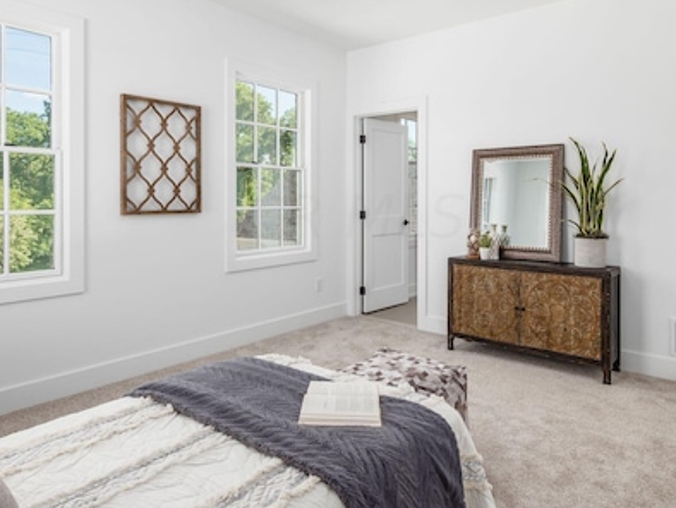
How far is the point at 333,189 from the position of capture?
5.06m

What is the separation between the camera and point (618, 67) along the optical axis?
352cm

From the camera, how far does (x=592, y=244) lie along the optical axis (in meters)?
3.50

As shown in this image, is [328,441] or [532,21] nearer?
[328,441]

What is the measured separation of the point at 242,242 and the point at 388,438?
120 inches

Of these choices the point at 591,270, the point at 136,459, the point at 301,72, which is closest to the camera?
the point at 136,459

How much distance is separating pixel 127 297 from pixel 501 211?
2.87m

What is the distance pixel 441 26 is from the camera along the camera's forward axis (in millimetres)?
4323

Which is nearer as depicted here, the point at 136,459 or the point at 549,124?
the point at 136,459

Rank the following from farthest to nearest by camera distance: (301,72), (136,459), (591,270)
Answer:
(301,72)
(591,270)
(136,459)

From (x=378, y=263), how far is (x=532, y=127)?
2.22 metres

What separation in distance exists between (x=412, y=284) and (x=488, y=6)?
10.8 feet

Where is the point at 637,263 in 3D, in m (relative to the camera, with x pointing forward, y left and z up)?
(3.57, -2.10, -0.06)

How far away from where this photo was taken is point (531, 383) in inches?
134

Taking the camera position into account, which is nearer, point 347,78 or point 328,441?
point 328,441

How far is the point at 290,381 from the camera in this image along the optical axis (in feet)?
6.24

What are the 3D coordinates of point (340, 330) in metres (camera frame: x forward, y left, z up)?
(4.74, -0.03, -0.68)

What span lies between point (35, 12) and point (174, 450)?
2.74m

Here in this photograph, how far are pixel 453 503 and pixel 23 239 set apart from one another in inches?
111

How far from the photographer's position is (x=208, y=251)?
400 centimetres

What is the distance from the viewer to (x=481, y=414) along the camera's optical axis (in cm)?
295

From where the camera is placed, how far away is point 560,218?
12.5 feet

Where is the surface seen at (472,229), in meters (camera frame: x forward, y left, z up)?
(4.28, -1.13, 0.22)
